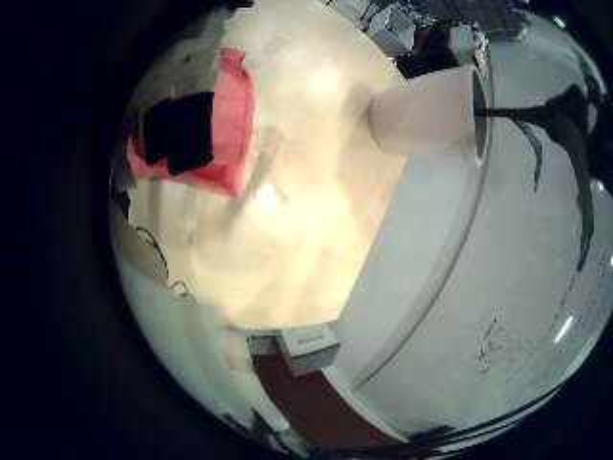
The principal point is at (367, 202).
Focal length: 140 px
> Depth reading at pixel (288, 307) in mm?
274 mm from the camera.
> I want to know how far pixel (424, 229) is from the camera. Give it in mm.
Roughly 748 mm from the viewpoint.
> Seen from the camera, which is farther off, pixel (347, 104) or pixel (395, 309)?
Pixel (395, 309) is farther.
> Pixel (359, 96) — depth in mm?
I'd say 260 mm.
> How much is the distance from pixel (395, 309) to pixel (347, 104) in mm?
My estimate is 977 mm.
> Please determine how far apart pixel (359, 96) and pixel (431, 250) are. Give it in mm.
I get 733 mm.
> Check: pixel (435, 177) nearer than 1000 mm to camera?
yes
